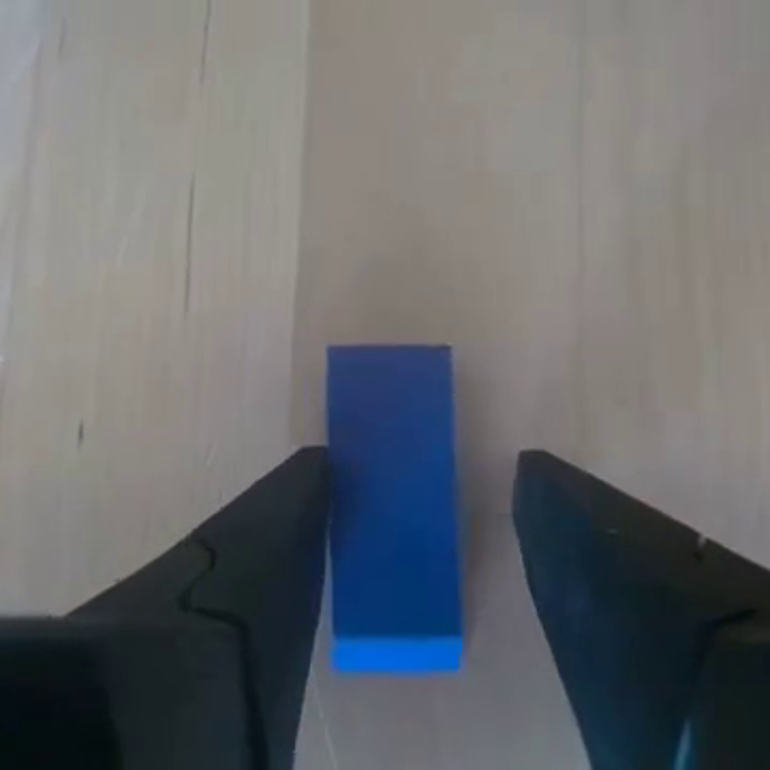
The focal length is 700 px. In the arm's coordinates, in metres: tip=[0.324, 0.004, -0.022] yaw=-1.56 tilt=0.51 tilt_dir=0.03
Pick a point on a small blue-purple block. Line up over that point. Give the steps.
Small blue-purple block: pixel (392, 503)
Where the gripper would land: (421, 503)
Error right in the image ≈ -0.005 m
Error up in the image ≈ 0.000 m
Image right, in the arm's axes = (cos(yaw), sin(yaw)) = (cos(-1.56), sin(-1.56)) = (0.011, -1.000)
Image up, in the arm's axes = (-sin(yaw), cos(yaw)) = (1.000, 0.011)
Move = error right * image right + error up * image up = -0.005 * (0.011, -1.000) + 0.000 * (1.000, 0.011) = (0.000, 0.005) m
Target = tip + move = (0.324, 0.004) + (0.000, 0.005) = (0.324, 0.009) m
Distance to move = sqrt(0.000^2 + 0.005^2) = 0.005 m
Already lined up (within 0.02 m)? 0.005 < 0.02, so yes
